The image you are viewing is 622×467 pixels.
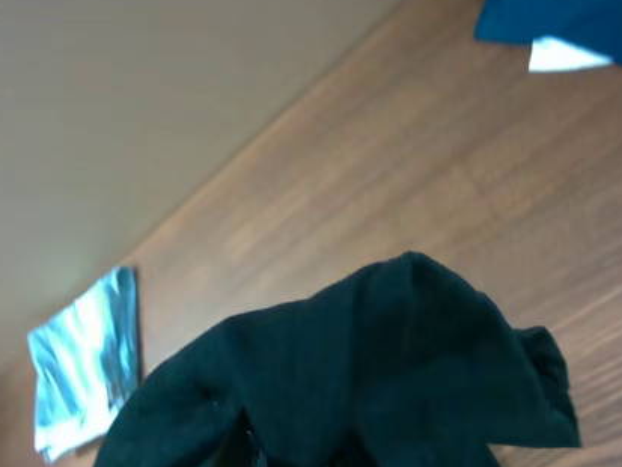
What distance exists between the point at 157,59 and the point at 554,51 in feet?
1.600

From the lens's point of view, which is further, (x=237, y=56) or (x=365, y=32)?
(x=365, y=32)

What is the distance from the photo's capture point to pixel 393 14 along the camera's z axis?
73.0 cm

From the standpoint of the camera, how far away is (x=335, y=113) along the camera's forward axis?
73.5cm

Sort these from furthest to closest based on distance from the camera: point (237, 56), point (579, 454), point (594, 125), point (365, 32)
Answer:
point (365, 32), point (237, 56), point (594, 125), point (579, 454)

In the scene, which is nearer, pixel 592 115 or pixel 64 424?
pixel 592 115

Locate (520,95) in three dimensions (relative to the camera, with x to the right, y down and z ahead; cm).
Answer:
(24.6, -16.2, 58.0)

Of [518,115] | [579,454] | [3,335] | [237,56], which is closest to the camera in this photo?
[579,454]

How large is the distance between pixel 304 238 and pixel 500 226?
0.263 meters

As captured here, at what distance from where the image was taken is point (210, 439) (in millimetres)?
93

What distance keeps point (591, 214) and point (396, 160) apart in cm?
24.0

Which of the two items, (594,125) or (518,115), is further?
(518,115)

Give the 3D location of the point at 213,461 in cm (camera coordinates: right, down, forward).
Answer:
(-1.3, 3.0, 6.5)

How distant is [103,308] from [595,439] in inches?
29.06

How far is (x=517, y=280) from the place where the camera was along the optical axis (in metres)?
0.514

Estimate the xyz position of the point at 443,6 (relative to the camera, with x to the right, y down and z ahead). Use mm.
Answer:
(185, -317, 686)

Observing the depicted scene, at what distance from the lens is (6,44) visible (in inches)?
21.26

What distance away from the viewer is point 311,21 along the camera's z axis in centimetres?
68.3

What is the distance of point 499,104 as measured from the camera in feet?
1.944

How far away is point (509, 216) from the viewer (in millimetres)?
541

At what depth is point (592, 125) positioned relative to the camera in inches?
20.59

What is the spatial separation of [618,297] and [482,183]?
7.26 inches

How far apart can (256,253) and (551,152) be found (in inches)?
16.26
